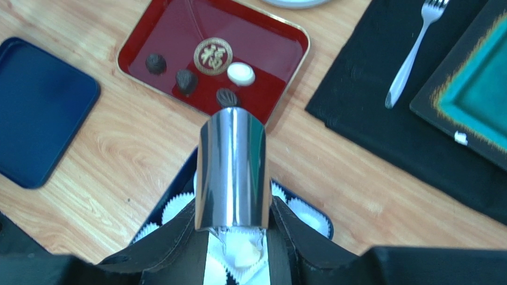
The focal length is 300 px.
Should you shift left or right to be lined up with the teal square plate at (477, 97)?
right

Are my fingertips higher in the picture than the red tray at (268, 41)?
no

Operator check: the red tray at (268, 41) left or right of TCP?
right

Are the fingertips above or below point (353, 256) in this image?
above

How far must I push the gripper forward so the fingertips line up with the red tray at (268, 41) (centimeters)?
32.2

